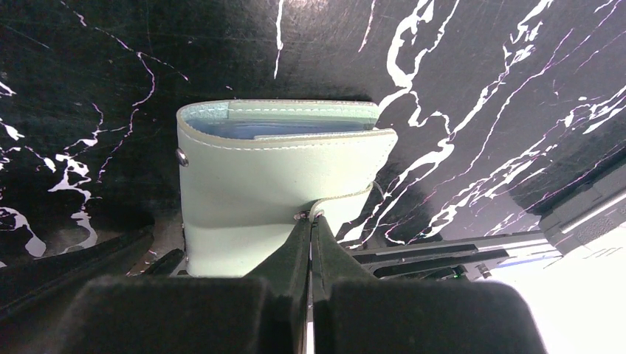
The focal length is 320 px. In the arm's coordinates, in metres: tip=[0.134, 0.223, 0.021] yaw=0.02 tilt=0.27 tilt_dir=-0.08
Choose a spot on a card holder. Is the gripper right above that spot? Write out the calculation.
Card holder: pixel (266, 184)
Where the gripper would land: (300, 192)
Error right in the image ≈ -0.016 m
Error up in the image ≈ 0.032 m
Image right, in the arm's axes = (cos(yaw), sin(yaw)) = (cos(0.02), sin(0.02)) = (1.000, 0.020)
Image up, in the arm's axes = (-sin(yaw), cos(yaw)) = (-0.020, 1.000)
Move = error right · image right + error up · image up = -0.016 · (1.000, 0.020) + 0.032 · (-0.020, 1.000) = (-0.017, 0.032) m
New position = tip + move = (0.134, 0.223) + (-0.017, 0.032) = (0.117, 0.255) m
Length of the move = √((-0.017)² + 0.032²) = 0.036 m
Lined up (within 0.02 m)? 0.036 ≥ 0.02, so no
